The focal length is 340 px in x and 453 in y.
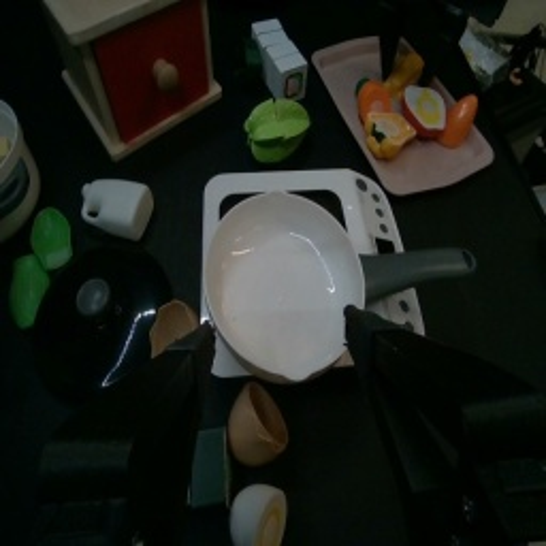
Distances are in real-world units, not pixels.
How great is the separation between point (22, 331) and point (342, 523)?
0.280m

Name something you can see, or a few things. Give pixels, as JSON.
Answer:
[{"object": "white board", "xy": [291, 182]}, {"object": "white pan", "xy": [278, 278]}]

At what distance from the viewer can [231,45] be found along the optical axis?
1.484ft

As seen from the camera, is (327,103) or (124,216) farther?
(327,103)

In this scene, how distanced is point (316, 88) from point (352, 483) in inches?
13.57

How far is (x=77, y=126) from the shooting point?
0.379 m

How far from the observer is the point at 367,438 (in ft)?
0.838

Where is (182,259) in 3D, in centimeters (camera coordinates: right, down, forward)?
(-8.6, -1.1, 31.2)

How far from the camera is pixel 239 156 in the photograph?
0.369m

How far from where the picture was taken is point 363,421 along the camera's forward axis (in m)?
0.260

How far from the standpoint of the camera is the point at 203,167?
361 millimetres

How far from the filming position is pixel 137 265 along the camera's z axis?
30.1cm

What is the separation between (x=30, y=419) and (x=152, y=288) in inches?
4.50

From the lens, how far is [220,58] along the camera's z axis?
0.440 metres

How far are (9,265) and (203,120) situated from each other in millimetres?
223

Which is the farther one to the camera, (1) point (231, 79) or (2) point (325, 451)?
(1) point (231, 79)

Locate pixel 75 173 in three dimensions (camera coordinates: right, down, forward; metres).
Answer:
(-0.210, -0.081, 0.351)
